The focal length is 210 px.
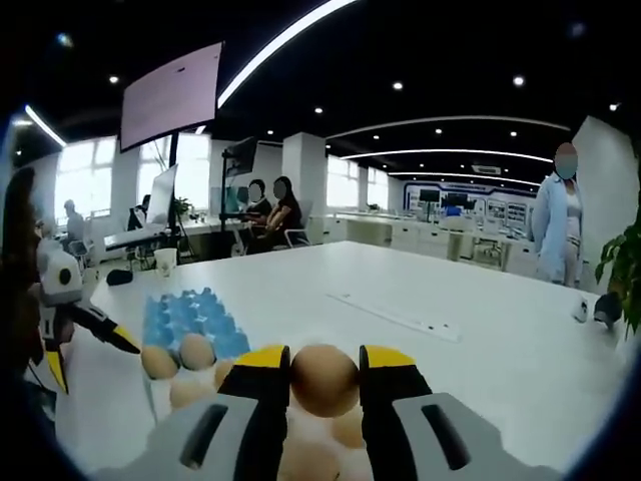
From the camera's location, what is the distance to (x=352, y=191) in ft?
19.215

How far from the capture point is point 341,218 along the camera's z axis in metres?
3.309

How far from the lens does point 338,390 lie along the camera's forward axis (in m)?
0.082

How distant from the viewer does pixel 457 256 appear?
2700mm

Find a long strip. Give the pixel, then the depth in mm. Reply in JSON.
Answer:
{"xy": [396, 314], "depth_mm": 387}

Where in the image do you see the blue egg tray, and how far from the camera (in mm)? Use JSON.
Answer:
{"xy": [190, 313], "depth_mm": 277}

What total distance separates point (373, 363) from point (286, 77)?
336.2 cm

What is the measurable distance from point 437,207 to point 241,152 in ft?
16.815

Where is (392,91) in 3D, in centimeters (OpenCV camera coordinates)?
(105.8, -242.6, 248.0)

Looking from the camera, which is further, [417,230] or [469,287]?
[417,230]

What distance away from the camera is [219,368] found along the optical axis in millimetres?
160

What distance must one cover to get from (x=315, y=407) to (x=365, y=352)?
0.126 feet

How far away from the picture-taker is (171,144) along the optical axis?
0.654 metres

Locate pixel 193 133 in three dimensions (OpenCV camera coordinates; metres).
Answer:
(-2.843, -2.514, 3.483)

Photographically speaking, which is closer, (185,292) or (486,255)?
(185,292)

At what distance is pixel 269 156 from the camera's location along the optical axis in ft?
16.199

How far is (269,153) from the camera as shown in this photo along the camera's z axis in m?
4.926

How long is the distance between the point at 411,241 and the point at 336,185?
140.89 inches

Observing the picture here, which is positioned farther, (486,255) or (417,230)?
(486,255)
